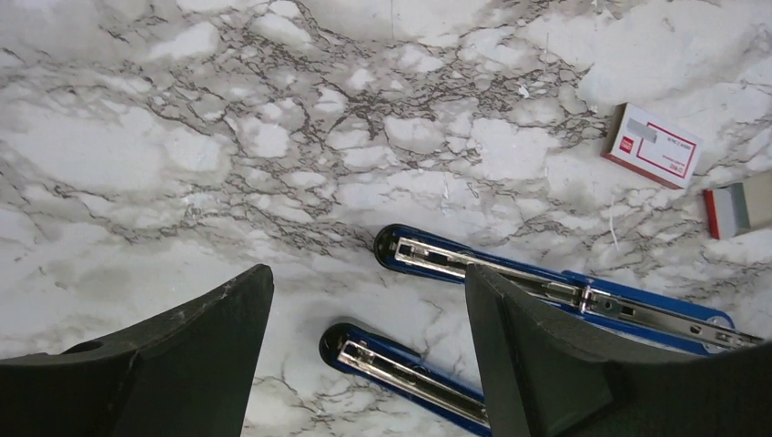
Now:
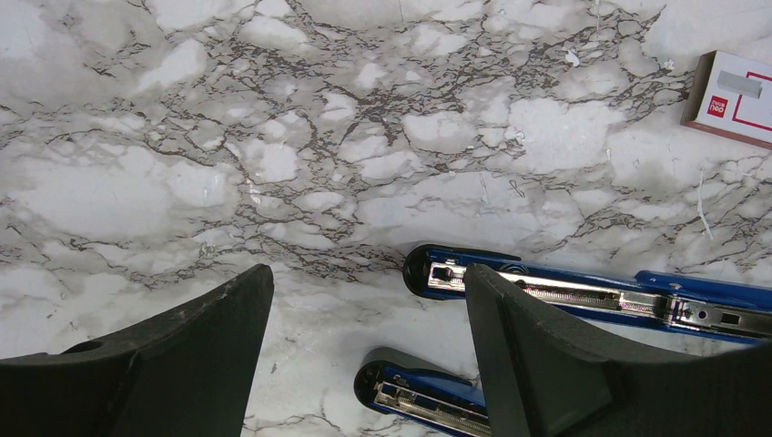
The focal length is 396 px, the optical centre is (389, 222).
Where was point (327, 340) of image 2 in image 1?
[295, 306]
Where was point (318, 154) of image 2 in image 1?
[308, 138]
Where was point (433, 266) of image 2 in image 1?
[400, 242]
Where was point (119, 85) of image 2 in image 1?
[131, 50]
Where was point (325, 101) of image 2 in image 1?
[320, 94]
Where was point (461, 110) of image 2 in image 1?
[433, 119]
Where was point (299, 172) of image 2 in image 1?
[289, 152]
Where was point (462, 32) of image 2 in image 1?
[440, 56]
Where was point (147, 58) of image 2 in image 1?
[162, 31]
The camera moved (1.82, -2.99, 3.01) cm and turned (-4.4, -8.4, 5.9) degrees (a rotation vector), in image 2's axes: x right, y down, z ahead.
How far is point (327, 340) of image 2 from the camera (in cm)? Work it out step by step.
Match in image 1: (295, 306)
Lens distortion: small
Corrected for the turn = (295, 306) rotated by (4.4, 8.4, -5.9) degrees = (363, 279)
Shift in y = 279 - 340 = -61 px
Pixels from centre = 279 - 222 = 57 px
Depth = (focal length * move down - pixels from centre * move ahead) / shift = (396 * (-2.99) - 57 * 3.01) / (-61) = (-1184.04 - 171.57) / (-61) = -1355.61 / (-61) = 22.2 cm
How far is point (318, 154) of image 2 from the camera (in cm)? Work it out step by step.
Match in image 1: (308, 138)
Lens distortion: small
Corrected for the turn = (308, 138) rotated by (4.4, 8.4, -5.9) degrees = (356, 114)
Shift in y = 114 - 154 = -40 px
Pixels from centre = 114 - 222 = -108 px
Depth = (focal length * move down - pixels from centre * move ahead) / shift = (396 * (-2.99) - (-108) * 3.01) / (-40) = (-1184.04 - (-325.08)) / (-40) = -858.96 / (-40) = 21.5 cm
